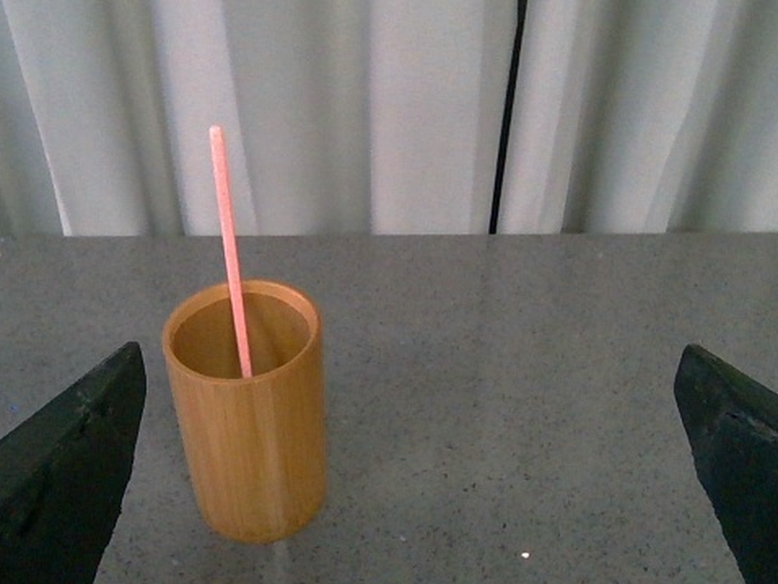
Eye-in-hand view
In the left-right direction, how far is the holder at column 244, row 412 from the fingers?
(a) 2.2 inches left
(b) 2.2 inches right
a
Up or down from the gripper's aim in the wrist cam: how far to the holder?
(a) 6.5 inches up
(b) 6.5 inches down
b
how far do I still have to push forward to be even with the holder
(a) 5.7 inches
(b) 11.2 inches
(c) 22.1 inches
a
